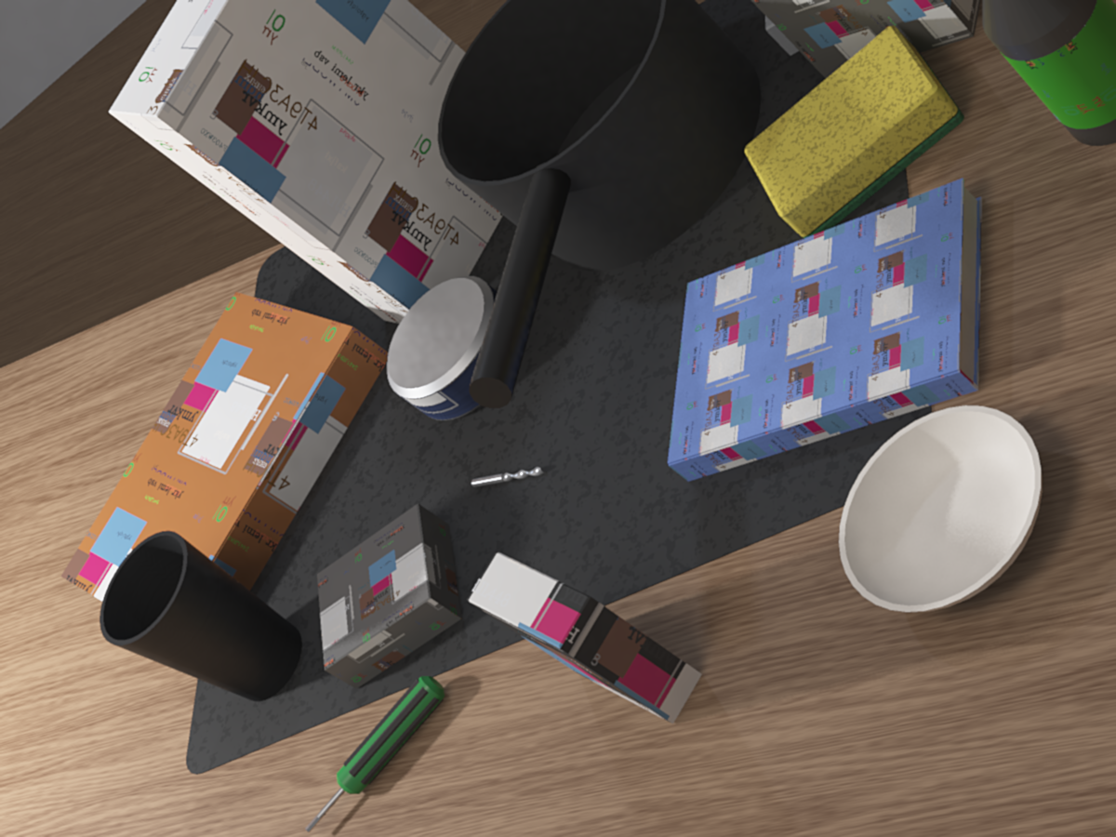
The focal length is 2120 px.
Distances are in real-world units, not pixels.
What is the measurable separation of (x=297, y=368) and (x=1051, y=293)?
1.722ft

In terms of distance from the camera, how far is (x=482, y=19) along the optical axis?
10.073ft

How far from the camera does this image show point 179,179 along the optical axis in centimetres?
344.8

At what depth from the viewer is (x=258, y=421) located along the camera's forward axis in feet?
4.417

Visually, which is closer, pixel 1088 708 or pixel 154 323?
pixel 1088 708

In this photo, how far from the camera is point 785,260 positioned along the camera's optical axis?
1117mm

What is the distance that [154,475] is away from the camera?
54.96 inches

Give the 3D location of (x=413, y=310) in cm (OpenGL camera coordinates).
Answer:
(-8.8, 6.6, -129.3)

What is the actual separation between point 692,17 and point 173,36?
0.981 feet

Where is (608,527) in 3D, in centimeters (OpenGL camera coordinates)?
(2.7, -5.8, -113.0)

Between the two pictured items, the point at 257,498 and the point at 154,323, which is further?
the point at 154,323

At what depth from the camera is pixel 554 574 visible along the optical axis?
1.140 metres

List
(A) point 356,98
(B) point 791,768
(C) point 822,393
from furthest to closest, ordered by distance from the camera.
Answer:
(A) point 356,98, (C) point 822,393, (B) point 791,768

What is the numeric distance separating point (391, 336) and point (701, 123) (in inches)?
10.92

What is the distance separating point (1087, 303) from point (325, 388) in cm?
51.7

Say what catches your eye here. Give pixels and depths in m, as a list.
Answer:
- box (584, 636): 0.983 m

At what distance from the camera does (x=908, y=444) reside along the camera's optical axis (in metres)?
0.993

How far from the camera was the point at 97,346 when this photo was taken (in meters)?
1.620
